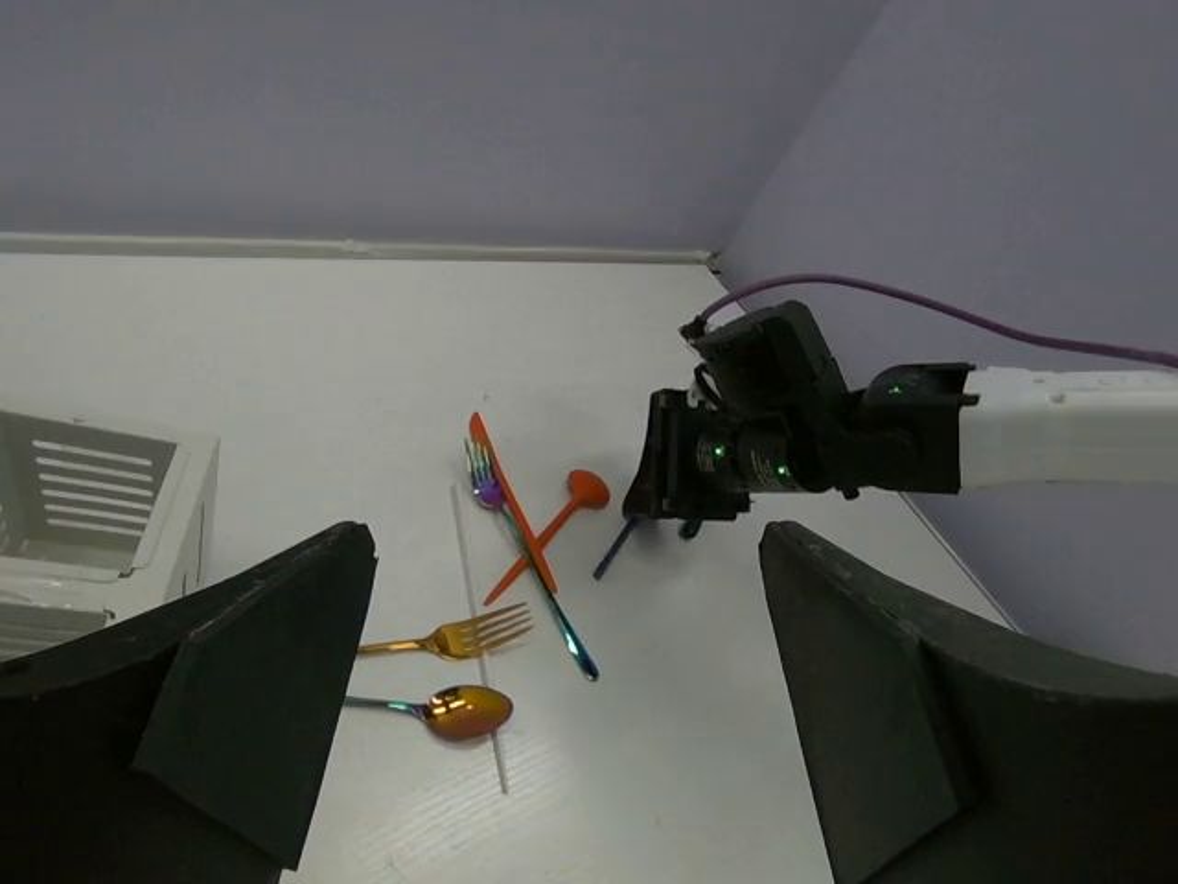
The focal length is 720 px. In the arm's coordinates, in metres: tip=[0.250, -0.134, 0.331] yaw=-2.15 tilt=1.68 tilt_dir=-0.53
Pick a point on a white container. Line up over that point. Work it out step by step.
White container: at (103, 496)
Where the gripper would land: below the image
Gap right in the image ≈ -0.164 m
Gap up in the image ≈ 0.154 m
Image right, in the arm's axes = (cos(yaw), sin(yaw)) = (cos(-2.15), sin(-2.15)) = (-0.547, -0.837)
Image up, in the arm's axes = (-sin(yaw), cos(yaw)) = (0.837, -0.547)
Move = gap right · image right + gap up · image up = -0.164 · (-0.547, -0.837) + 0.154 · (0.837, -0.547) = (0.219, 0.053) m
Target = tip + move = (0.250, -0.134) + (0.219, 0.053) = (0.469, -0.081) m
Length of the move = √(0.219² + 0.053²) = 0.225 m
Already lined up (within 0.02 m)? 0.225 ≥ 0.02, so no
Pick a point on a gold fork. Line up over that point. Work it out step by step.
Gold fork: at (464, 639)
Where the gripper would land: below the image
Gap right in the image ≈ 0.049 m
Gap up in the image ≈ 0.164 m
Image right, in the arm's axes = (cos(yaw), sin(yaw)) = (cos(-2.15), sin(-2.15)) = (-0.547, -0.837)
Image up, in the arm's axes = (-sin(yaw), cos(yaw)) = (0.837, -0.547)
Move = gap right · image right + gap up · image up = 0.049 · (-0.547, -0.837) + 0.164 · (0.837, -0.547) = (0.110, -0.131) m
Target = tip + move = (0.250, -0.134) + (0.110, -0.131) = (0.360, -0.265) m
Length of the move = √(0.110² + (-0.131)²) = 0.171 m
Already lined up (within 0.02 m)? 0.171 ≥ 0.02, so no
